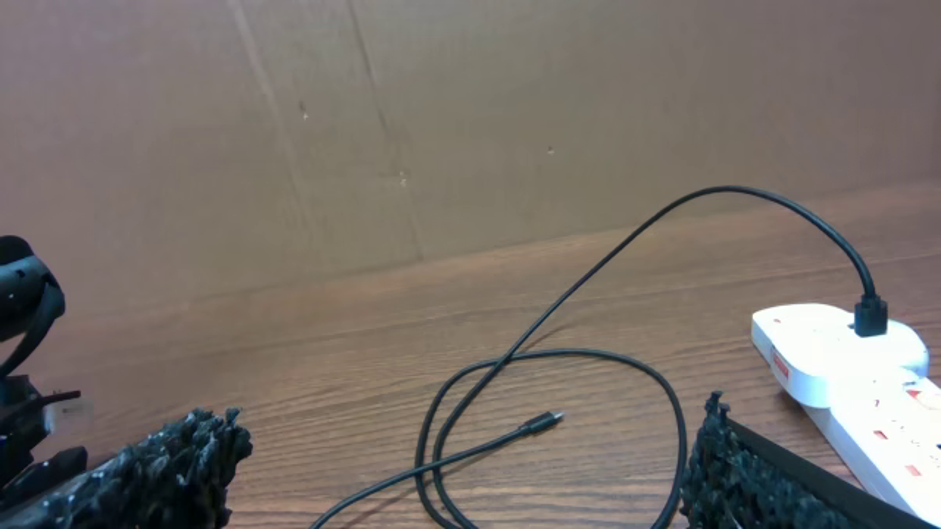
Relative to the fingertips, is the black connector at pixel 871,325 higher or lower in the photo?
Higher
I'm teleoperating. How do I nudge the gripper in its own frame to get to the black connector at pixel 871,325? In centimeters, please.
22.2 cm to the right; 6.9 cm down; 15.3 cm forward
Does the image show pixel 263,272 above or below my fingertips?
Above
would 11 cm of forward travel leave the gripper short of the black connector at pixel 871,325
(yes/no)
Yes
